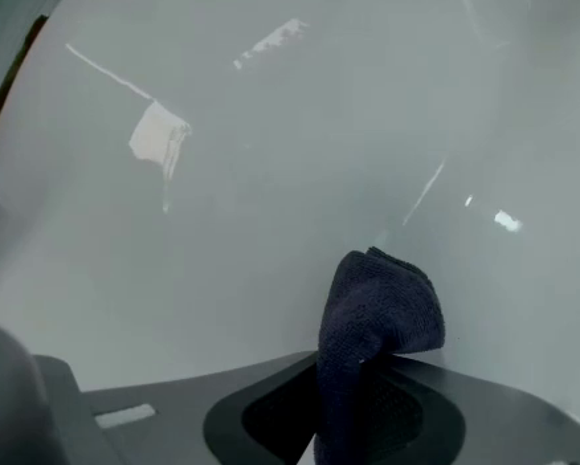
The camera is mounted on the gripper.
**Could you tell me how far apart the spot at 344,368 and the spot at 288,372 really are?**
2.5 centimetres.

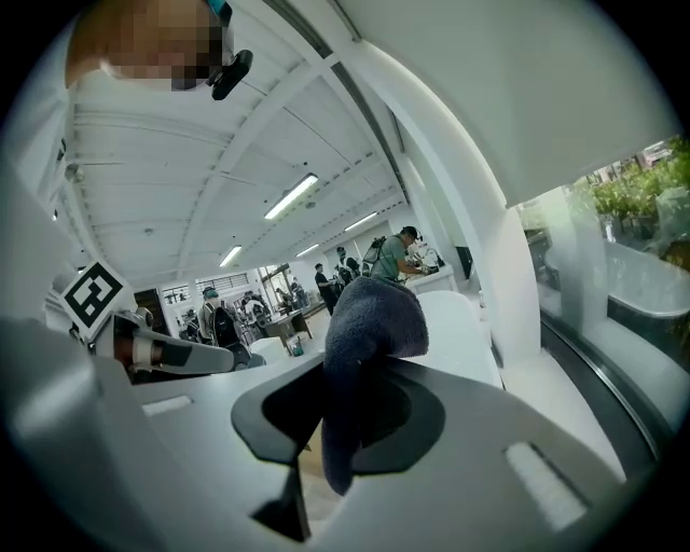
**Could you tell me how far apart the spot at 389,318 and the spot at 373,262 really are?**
190.5 centimetres.

